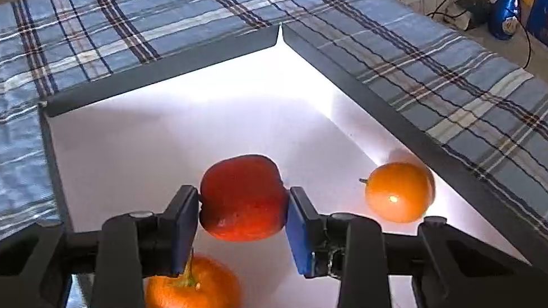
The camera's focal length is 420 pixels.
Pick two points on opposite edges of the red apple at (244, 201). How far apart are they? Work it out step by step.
True size ≈ 3.1 cm
Edge pixels: (243, 155), (245, 241)
Apparent size = √((245 − 243)² + (241 − 155)²) = 86 px
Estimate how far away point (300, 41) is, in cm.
28.3
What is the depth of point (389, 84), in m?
0.30
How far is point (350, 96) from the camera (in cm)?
24.6
